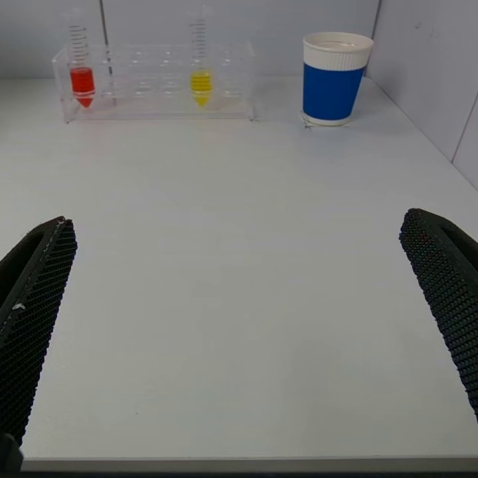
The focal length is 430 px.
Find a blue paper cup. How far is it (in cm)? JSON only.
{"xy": [336, 50], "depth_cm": 45.4}
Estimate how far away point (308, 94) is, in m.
0.50
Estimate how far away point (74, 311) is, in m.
0.28
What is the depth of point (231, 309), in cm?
28.6
